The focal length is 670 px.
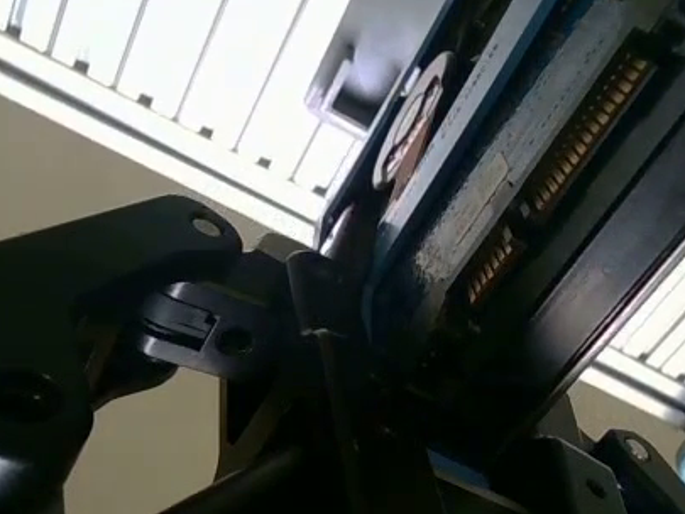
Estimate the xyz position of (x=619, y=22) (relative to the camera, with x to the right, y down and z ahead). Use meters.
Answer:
(0.037, -0.031, 0.089)

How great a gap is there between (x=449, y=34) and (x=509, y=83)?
5.9 cm

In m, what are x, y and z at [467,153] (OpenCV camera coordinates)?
(0.022, -0.018, 0.119)

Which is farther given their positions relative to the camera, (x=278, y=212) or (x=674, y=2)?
(x=278, y=212)

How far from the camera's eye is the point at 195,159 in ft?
1.458

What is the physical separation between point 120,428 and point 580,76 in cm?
159.5

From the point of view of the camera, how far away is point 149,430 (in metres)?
1.532

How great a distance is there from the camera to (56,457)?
0.062 m

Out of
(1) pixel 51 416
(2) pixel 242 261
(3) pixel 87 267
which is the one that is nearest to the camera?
(1) pixel 51 416

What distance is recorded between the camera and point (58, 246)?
0.288ft

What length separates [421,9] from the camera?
38.7cm

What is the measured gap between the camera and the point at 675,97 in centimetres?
8.2

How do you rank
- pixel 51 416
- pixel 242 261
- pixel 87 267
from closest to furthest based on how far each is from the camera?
pixel 51 416
pixel 87 267
pixel 242 261

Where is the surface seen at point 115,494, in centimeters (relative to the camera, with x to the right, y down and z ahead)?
(-55.3, 58.3, 162.5)

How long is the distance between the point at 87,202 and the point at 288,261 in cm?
131.4

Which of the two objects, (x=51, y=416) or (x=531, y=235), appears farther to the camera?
(x=531, y=235)

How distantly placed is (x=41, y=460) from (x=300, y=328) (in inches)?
1.76

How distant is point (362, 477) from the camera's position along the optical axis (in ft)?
0.235

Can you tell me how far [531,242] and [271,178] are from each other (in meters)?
0.361

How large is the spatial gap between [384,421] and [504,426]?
27mm

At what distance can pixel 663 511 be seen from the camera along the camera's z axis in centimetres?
9.7

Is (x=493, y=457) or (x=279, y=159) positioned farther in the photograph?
(x=279, y=159)

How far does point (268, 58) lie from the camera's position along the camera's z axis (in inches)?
16.26
